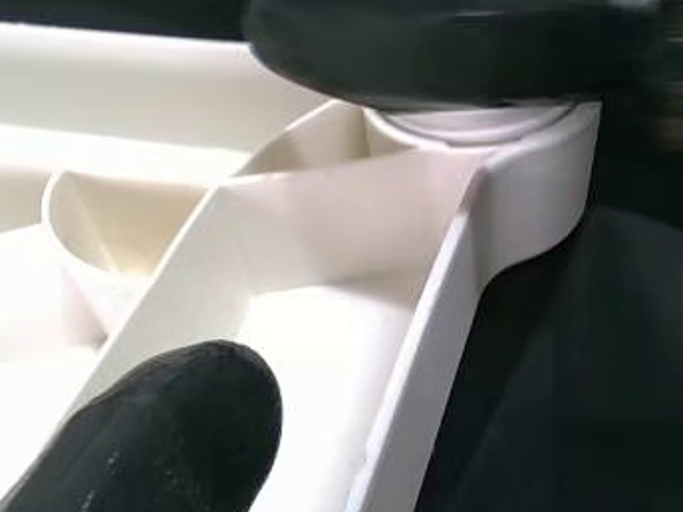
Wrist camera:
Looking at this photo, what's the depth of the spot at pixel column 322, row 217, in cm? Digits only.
16.8

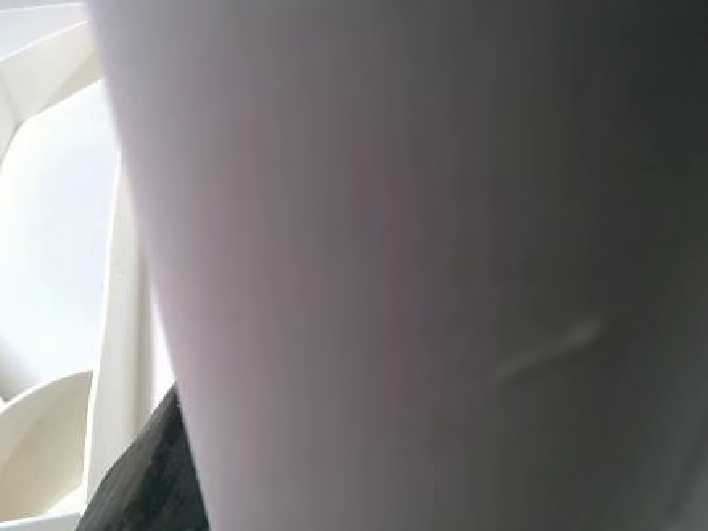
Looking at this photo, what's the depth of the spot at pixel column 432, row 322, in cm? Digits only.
4.7

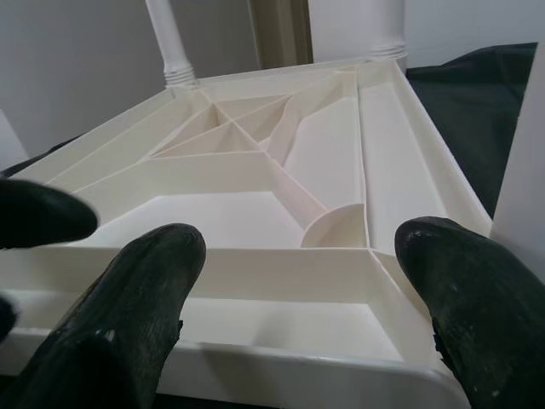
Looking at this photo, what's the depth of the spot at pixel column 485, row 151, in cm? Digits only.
22.4

